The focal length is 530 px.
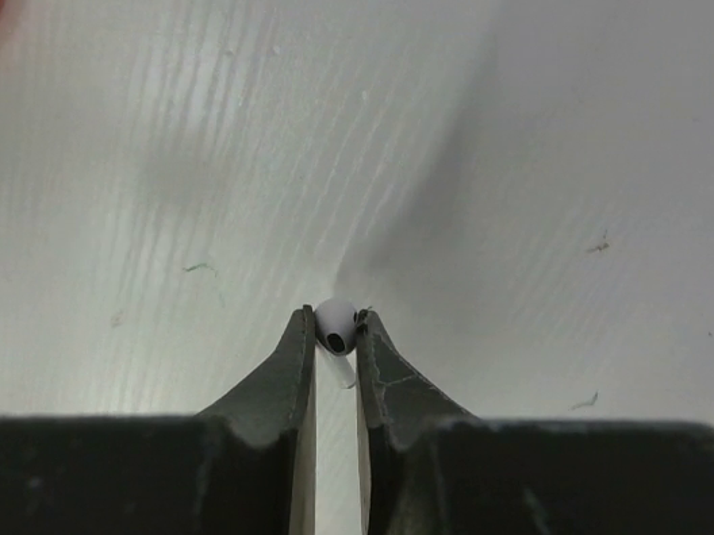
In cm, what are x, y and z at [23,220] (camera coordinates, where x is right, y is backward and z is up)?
(-10.8, -16.7, 1.5)

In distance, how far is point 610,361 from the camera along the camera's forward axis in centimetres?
17.5

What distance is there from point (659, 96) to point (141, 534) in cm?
15.8

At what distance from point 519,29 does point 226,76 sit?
0.263 ft

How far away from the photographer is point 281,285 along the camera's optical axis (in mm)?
171

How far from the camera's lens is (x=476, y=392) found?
18.3 cm

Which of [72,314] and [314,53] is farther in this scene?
[72,314]

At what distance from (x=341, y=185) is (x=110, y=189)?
0.237 ft

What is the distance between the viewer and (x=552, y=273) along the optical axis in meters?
0.164

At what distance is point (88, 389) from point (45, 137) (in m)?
0.093

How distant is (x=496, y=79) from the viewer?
0.142 meters

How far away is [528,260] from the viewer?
16.2cm

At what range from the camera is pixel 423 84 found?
0.472 feet

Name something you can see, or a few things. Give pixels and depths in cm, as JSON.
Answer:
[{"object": "white earbud", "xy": [337, 320], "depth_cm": 14.6}, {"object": "white table", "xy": [522, 138], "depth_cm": 14.8}]

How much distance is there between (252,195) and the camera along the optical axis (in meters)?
0.159

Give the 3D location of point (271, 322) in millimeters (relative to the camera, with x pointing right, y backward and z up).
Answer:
(-29, -177, -18)

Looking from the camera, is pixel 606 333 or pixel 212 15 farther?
pixel 606 333

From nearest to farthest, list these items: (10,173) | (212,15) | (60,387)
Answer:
1. (212,15)
2. (10,173)
3. (60,387)
